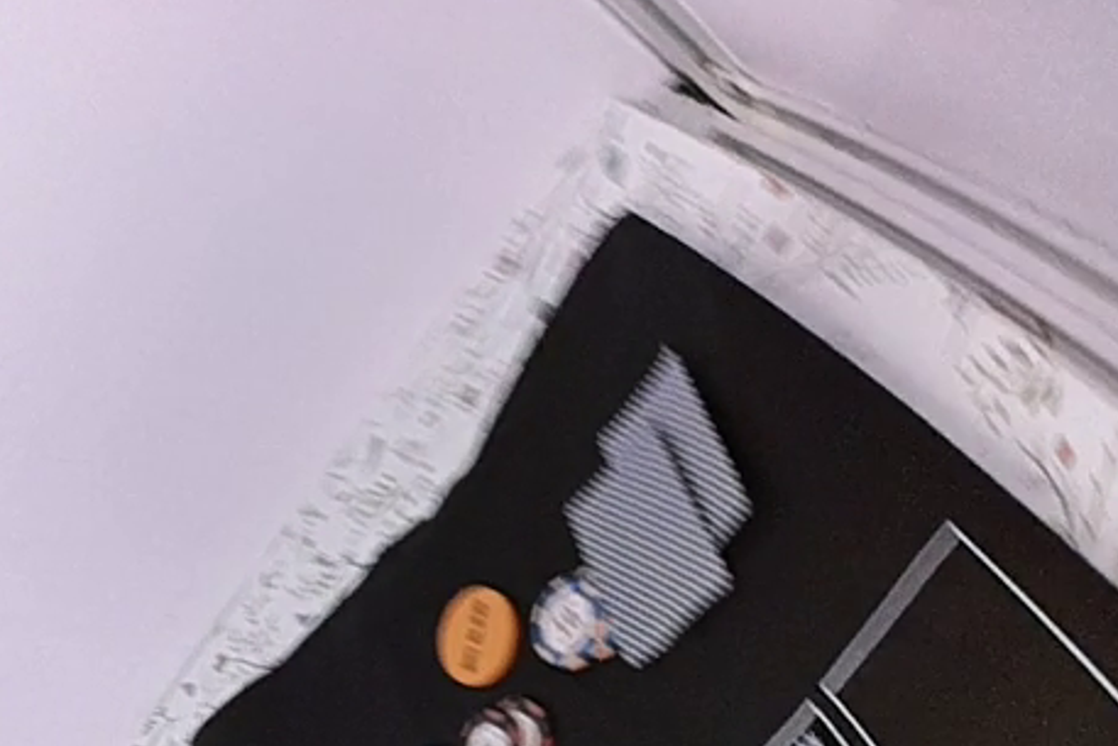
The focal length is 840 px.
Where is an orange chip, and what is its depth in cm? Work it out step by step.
Position in the image: (475, 634)
Edge pixels: (479, 585), (479, 688)
Apparent span = 688 - 585 = 103 px
True span ≈ 5.1 cm
Depth = focal length × true span / apparent span = 840 × 5.1 / 103 = 41.6 cm
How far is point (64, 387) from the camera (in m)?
0.498
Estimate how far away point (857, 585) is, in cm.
25.3
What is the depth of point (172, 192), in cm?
45.2
